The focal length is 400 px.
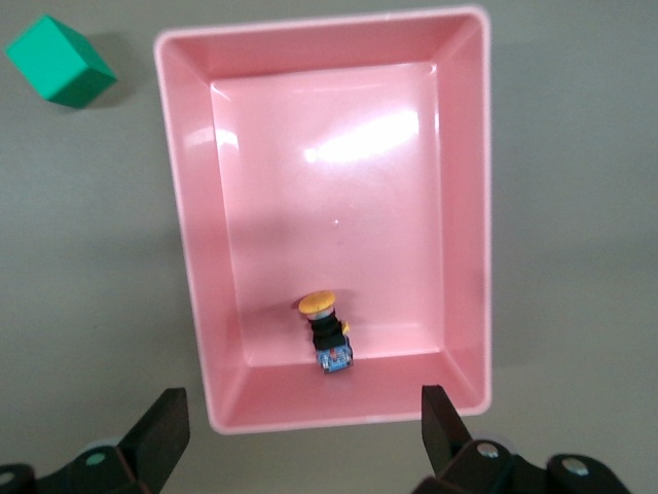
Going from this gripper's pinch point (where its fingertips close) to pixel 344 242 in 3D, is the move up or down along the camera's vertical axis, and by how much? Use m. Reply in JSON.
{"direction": "up", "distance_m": 0.066}

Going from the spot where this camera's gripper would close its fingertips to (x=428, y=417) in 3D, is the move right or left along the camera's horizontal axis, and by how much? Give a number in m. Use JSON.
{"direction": "right", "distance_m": 0.045}

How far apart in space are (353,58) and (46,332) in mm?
423

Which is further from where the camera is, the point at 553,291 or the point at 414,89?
the point at 553,291

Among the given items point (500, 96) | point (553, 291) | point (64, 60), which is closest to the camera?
point (64, 60)

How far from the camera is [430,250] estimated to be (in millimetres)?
413

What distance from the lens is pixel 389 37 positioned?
1.038 feet

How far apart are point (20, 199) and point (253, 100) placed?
256 mm

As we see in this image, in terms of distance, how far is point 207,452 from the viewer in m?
0.455

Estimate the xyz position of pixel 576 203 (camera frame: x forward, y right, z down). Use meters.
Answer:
(0.405, 0.251, -0.047)

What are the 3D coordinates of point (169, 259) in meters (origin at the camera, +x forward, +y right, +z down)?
(0.411, -0.168, 0.012)

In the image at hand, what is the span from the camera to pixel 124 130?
1.265 ft

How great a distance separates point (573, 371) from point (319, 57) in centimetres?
42.5

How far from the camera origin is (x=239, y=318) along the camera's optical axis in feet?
1.395

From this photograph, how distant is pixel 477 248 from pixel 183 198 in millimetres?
241

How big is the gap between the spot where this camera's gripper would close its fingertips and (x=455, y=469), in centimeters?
7.8

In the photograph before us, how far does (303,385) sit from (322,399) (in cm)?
3.2

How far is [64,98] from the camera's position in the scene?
34.9 cm

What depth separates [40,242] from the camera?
0.405 meters

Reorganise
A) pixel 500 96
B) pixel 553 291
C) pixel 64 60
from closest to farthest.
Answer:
pixel 64 60 → pixel 500 96 → pixel 553 291

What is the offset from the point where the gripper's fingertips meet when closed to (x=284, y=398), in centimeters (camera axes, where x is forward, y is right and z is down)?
(21.4, -3.4, 8.3)

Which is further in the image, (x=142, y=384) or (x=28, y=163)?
(x=142, y=384)

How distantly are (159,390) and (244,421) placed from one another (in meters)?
0.146

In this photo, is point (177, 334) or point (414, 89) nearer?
point (414, 89)

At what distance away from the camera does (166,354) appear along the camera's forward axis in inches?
16.99

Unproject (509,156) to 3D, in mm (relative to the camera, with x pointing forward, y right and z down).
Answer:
(395, 178, -91)

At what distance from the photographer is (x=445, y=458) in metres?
0.117
